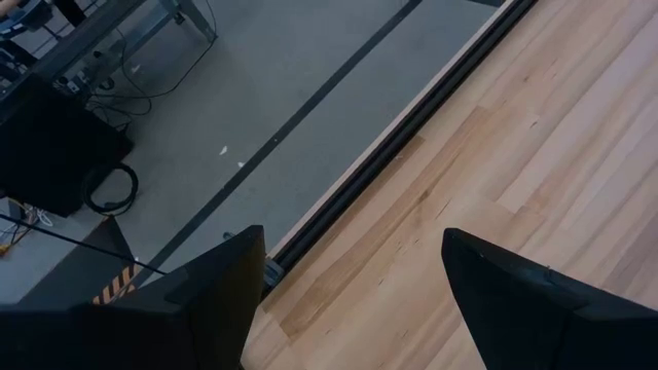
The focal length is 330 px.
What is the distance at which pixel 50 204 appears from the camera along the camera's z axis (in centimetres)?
187.0

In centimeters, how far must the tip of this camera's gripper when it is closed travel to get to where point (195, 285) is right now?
5.7

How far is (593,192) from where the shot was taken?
33.8 centimetres

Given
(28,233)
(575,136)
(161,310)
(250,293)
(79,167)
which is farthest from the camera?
(28,233)

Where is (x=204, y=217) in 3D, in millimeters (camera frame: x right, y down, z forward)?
(-631, 145, 1648)

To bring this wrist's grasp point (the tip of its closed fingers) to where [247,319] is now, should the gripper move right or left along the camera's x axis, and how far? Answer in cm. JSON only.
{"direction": "left", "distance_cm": 3.3}

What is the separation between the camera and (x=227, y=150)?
1.816 m

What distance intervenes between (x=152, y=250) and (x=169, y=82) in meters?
1.284

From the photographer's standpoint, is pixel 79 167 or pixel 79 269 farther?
pixel 79 167

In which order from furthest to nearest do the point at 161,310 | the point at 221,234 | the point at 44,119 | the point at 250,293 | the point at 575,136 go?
1. the point at 44,119
2. the point at 221,234
3. the point at 575,136
4. the point at 250,293
5. the point at 161,310

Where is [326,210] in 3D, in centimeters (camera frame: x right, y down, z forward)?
(-0.6, 2.8, 42.5)

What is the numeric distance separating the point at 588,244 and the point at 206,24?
269.6cm

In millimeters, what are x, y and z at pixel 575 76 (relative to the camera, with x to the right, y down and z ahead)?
(300, -137, 405)

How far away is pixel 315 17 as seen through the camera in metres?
2.137

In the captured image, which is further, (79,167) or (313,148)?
(79,167)

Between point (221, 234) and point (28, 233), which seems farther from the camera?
point (28, 233)

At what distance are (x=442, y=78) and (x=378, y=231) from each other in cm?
23.3

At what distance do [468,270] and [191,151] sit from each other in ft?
6.638

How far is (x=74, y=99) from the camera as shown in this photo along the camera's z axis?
1.879m

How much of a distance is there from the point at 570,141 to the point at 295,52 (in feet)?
6.217

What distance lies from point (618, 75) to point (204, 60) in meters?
2.433

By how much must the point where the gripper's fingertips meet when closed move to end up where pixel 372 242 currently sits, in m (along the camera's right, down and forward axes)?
(0.039, 0.045, 0.287)

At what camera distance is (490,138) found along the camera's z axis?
40.5 cm

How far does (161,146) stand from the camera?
2.035m

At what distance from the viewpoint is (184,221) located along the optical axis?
167.6 cm

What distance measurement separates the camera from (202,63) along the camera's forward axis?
2327 mm

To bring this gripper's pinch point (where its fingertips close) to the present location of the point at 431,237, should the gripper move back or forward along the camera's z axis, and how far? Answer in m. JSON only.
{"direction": "forward", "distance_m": 0.266}
